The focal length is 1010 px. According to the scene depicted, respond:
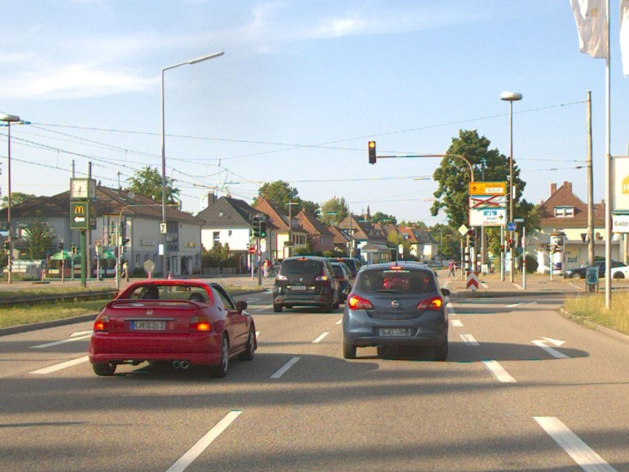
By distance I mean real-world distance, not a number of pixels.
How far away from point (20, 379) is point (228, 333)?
2.66 metres

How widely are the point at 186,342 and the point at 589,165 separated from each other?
42579 mm

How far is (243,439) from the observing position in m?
8.88

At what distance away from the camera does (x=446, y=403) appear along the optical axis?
36.3ft

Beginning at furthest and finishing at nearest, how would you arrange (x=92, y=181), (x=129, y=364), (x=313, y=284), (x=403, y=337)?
(x=92, y=181)
(x=313, y=284)
(x=403, y=337)
(x=129, y=364)

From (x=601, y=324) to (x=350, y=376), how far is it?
12.4 meters

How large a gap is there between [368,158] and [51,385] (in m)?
42.8

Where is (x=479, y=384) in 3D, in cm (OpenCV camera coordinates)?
(211, 182, 1279)

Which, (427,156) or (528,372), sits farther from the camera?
(427,156)

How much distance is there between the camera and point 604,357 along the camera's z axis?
54.9 ft

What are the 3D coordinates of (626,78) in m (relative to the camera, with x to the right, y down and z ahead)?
(9.83, -4.75, 31.46)

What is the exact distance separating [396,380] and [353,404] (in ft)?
8.15

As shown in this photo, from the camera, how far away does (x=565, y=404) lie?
11.1 metres

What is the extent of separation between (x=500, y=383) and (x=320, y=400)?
2944 mm

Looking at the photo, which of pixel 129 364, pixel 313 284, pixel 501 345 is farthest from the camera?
pixel 313 284

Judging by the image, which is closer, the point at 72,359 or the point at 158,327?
the point at 158,327

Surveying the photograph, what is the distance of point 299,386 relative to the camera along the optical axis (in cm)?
1247

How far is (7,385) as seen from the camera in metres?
12.5

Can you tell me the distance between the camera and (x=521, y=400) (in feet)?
37.3

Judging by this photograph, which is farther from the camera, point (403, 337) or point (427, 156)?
point (427, 156)

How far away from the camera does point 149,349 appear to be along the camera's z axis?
40.9ft

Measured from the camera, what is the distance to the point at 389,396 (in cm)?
1157

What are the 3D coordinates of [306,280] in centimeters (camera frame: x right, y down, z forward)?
(-22, 126, 3027)
